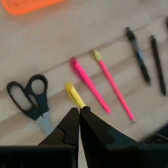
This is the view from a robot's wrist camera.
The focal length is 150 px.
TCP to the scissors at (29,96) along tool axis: 14cm
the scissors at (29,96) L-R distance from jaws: Left 7cm
